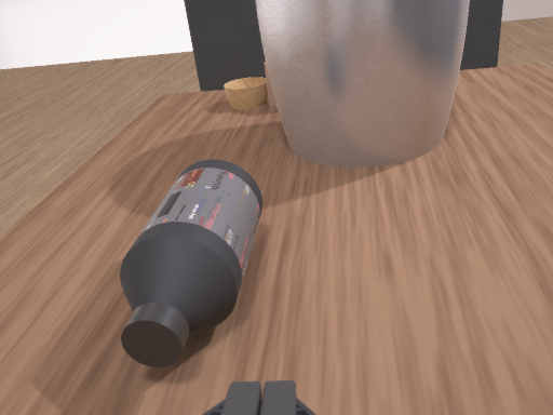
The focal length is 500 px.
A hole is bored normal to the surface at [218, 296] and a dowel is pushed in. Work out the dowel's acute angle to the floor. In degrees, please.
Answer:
1
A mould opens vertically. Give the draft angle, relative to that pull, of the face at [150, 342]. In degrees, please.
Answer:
0
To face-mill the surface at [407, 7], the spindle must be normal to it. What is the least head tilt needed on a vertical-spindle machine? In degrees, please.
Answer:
89
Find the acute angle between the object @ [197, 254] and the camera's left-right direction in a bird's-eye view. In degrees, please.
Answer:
84
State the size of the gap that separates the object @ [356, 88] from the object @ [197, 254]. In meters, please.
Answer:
0.129
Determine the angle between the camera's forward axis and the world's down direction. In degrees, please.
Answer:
62
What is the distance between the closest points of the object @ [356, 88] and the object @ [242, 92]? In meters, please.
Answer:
0.106
